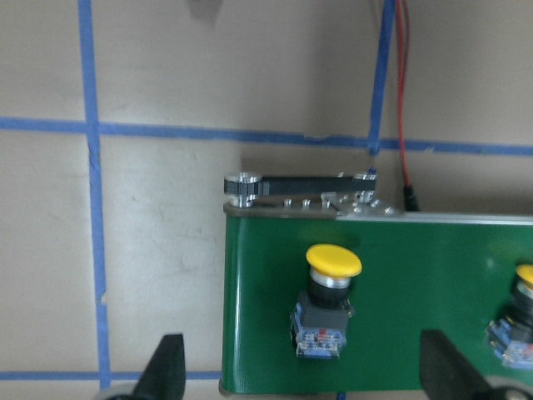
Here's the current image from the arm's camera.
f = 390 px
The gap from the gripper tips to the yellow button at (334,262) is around 11.5 centimetres.
